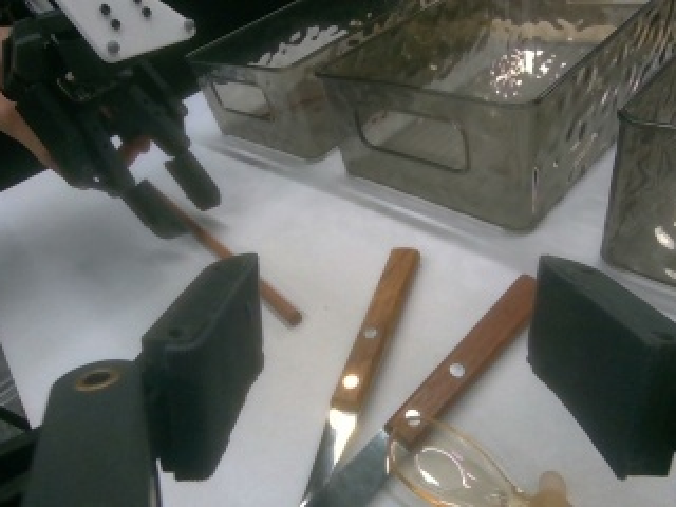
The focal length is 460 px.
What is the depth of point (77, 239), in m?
0.364
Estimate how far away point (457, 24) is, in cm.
37.9
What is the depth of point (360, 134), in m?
0.298
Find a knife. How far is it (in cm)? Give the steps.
Position in the image: (355, 480)
Edge pixels: (417, 388), (443, 413)
Span in the image = sqrt((443 - 417)^2 + (413 - 388)^2) = 36 px
Physical span: about 1.3 cm
Distance = focal length * physical span / span in the image = 460 * 1.3 / 36 = 16.6 cm
